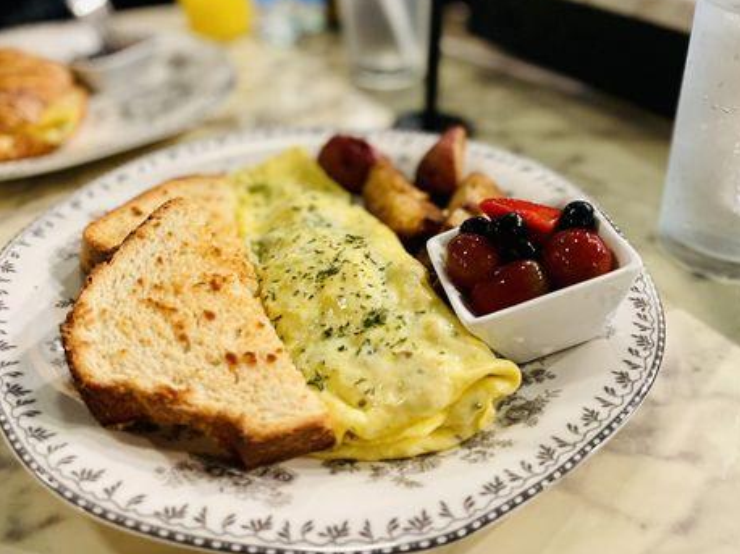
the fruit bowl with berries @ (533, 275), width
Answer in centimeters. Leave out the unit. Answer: 7.8
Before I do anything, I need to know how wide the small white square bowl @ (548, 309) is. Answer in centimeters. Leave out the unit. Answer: 6.6
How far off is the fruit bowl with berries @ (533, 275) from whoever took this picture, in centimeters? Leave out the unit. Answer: 42.6
